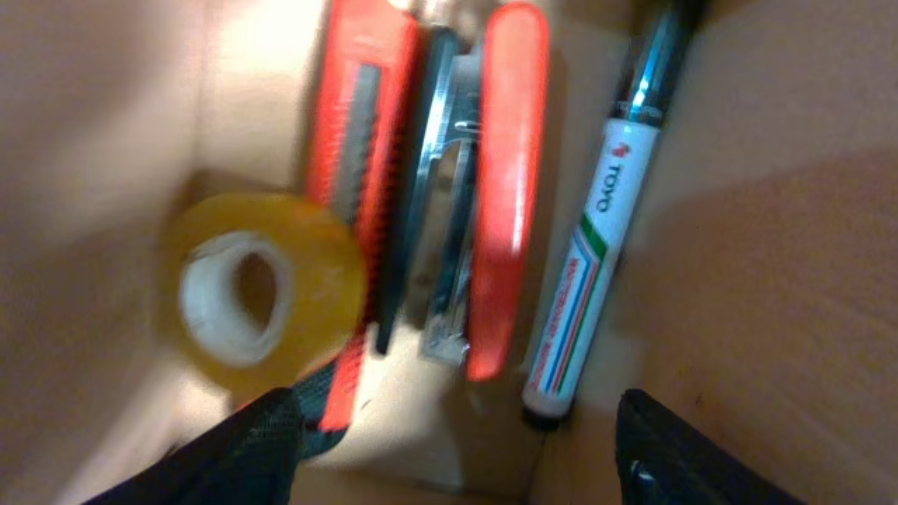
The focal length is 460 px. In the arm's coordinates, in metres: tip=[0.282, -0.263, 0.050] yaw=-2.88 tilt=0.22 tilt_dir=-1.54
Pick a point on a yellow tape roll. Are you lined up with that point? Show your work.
Yellow tape roll: pixel (222, 286)
Spot straight below the gripper: (441, 328)
Error right in the image ≈ -0.060 m
Error up in the image ≈ 0.017 m
Image right, in the arm's axes = (cos(yaw), sin(yaw)) = (cos(-2.88), sin(-2.88)) = (-0.966, -0.259)
Image up, in the arm's axes = (-sin(yaw), cos(yaw)) = (0.259, -0.966)
Move = error right * image right + error up * image up = -0.060 * (-0.966, -0.259) + 0.017 * (0.259, -0.966) = (0.062, -0.001) m
Target = tip + move = (0.282, -0.263) + (0.062, -0.001) = (0.344, -0.264) m
Length of the move = sqrt(0.062^2 + (-0.001)^2) = 0.062 m
Lined up (within 0.02 m)? 0.062 >= 0.02, so no
